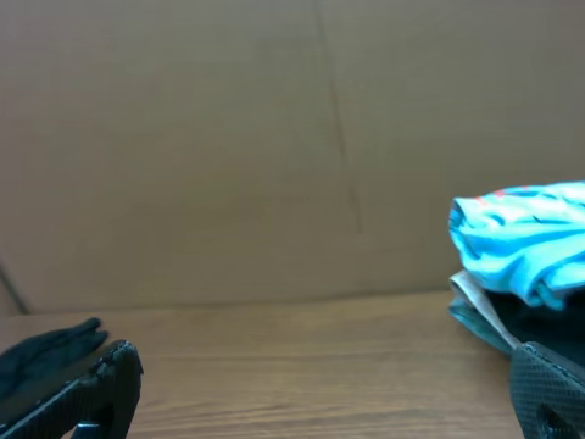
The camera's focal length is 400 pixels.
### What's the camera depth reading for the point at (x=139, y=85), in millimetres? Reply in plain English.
In this image, the depth of the point at (x=139, y=85) is roughly 644 millimeters.

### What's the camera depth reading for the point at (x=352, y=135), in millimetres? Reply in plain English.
In this image, the depth of the point at (x=352, y=135) is roughly 577 millimeters.

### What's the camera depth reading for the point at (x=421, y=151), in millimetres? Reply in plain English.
In this image, the depth of the point at (x=421, y=151) is roughly 558 millimeters.

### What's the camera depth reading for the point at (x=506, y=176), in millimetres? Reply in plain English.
In this image, the depth of the point at (x=506, y=176) is roughly 537 millimeters.

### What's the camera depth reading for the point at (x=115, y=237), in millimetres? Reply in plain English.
In this image, the depth of the point at (x=115, y=237) is roughly 796 millimeters.

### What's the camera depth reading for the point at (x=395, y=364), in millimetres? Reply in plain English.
In this image, the depth of the point at (x=395, y=364) is roughly 492 millimeters.

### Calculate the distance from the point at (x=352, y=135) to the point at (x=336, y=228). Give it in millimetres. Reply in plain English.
The point at (x=336, y=228) lies at a distance from the point at (x=352, y=135) of about 155 millimeters.

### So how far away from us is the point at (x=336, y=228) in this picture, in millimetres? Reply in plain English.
From the viewpoint of this photo, the point at (x=336, y=228) is 646 millimeters away.

